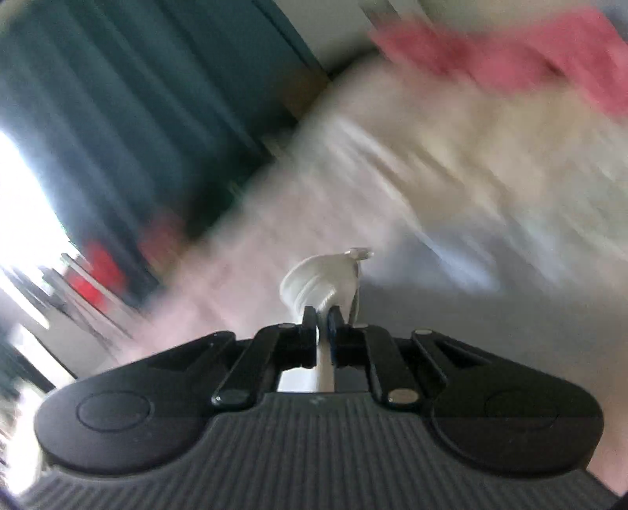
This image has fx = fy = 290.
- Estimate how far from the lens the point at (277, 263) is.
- 40.9cm.
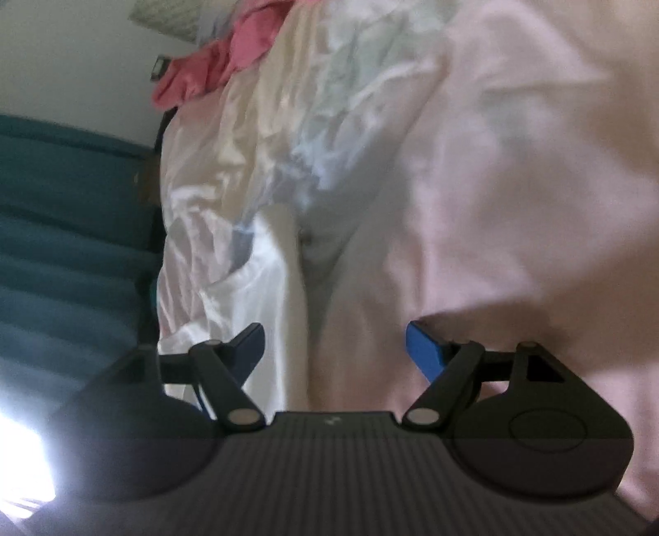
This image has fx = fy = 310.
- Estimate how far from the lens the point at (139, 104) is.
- 119.1cm.
